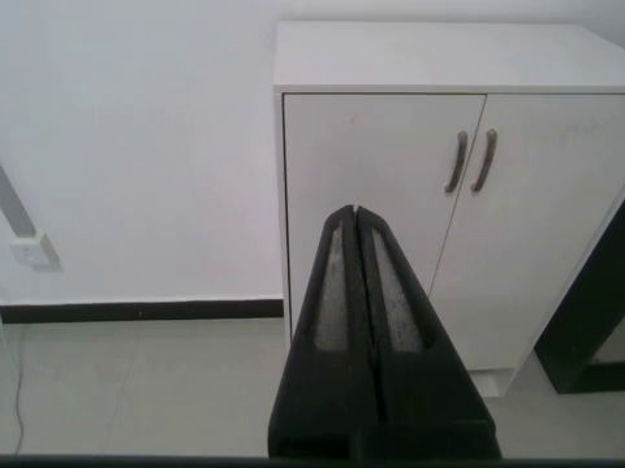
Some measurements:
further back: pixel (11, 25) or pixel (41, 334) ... Pixel (41, 334)
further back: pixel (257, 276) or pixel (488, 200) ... Pixel (257, 276)
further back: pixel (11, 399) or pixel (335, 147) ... Pixel (11, 399)
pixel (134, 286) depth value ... 1.26 m
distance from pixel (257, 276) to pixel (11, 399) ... 0.74 m
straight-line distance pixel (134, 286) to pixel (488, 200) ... 1.01 m
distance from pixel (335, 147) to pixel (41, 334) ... 1.18 m
